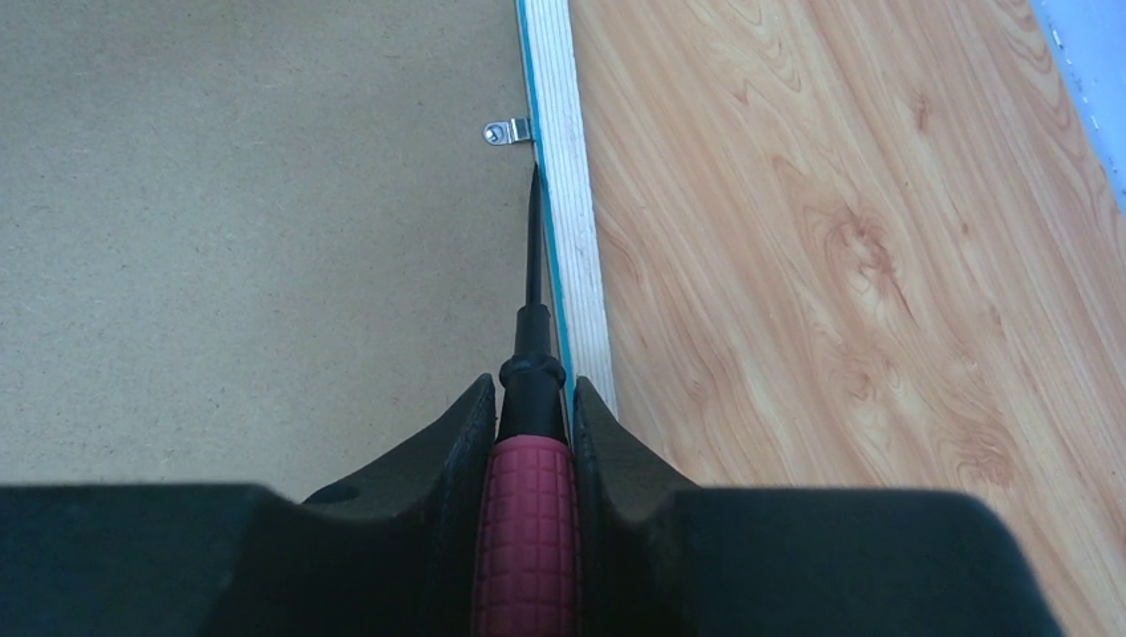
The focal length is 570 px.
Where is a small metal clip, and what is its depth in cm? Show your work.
Pixel: (510, 132)
Opposite edges: (483, 135), (529, 128)
Apparent size = sqrt((529 - 483)**2 + (135 - 128)**2) = 47 px
Actual size ~ 1.6 cm
Depth = focal length * actual size / apparent size = 570 * 1.6 / 47 = 19.4 cm
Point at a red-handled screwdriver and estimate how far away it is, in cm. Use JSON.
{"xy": [526, 584], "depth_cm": 9.7}
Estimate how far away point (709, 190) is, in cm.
22.7
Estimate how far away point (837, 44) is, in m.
0.24
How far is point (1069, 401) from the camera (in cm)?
27.9
